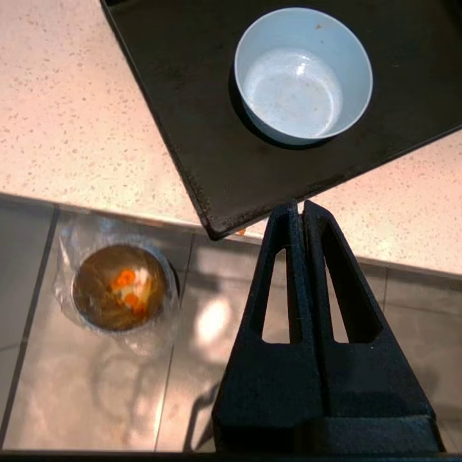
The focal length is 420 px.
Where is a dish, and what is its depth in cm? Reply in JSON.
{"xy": [303, 74], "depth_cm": 39.1}
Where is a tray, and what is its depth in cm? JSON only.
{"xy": [430, 77], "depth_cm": 42.1}
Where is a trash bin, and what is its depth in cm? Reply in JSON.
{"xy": [120, 289], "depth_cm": 89.0}
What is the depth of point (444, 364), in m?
1.240
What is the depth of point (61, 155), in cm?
34.2
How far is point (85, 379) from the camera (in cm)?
105.3
